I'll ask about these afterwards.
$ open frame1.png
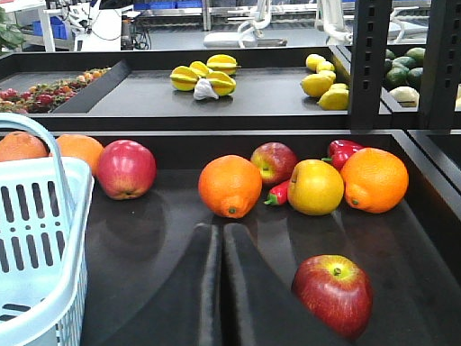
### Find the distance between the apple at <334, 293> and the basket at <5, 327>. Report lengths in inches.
10.8

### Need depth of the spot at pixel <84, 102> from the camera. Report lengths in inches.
46.5

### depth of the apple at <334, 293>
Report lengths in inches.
16.6

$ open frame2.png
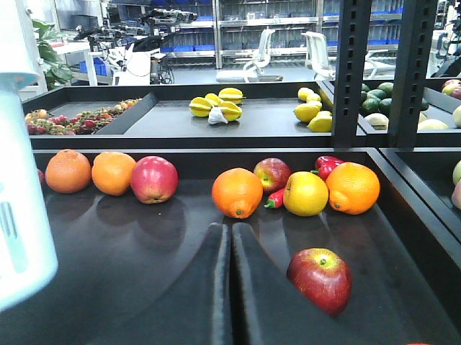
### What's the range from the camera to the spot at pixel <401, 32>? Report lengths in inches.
29.5

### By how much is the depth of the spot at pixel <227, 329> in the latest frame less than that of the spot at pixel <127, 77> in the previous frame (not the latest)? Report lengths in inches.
56.7

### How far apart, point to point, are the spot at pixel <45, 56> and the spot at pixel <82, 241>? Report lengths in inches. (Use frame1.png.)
55.5

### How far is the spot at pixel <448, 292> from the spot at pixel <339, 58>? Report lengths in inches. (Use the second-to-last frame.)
36.5

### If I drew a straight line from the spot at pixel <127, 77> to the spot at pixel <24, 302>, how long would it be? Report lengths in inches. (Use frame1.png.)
44.2

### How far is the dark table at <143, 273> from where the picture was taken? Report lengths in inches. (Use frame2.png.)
21.3

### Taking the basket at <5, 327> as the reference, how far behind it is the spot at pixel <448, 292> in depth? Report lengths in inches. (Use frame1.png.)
9.8

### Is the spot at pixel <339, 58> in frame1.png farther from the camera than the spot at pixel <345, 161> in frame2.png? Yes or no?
Yes.

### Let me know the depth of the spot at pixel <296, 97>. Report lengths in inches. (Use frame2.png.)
62.0

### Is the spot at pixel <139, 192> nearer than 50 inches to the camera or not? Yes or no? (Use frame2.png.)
Yes.

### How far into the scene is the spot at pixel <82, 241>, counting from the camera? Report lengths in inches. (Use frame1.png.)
14.8

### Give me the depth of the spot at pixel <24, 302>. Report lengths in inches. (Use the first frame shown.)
20.3

